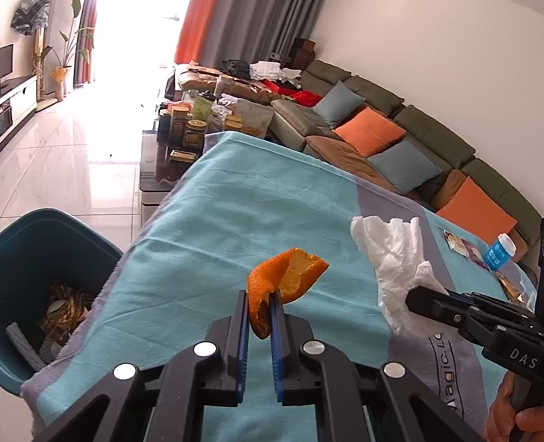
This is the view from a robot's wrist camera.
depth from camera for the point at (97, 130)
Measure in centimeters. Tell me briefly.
Seen from the camera, the point at (97, 130) lies at a depth of 165.3 cm.
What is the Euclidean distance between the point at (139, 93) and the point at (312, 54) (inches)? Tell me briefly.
The 3D distance between the point at (139, 93) and the point at (312, 54) comes to 85.9 in.
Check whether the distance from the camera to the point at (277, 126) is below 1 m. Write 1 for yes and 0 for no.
0
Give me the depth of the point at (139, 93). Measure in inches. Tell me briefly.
The distance from the camera to the point at (139, 93) is 97.4 in.
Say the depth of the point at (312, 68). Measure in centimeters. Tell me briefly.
From the viewpoint of this photo, the point at (312, 68) is 259.8 cm away.
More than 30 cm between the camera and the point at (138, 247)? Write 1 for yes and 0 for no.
0
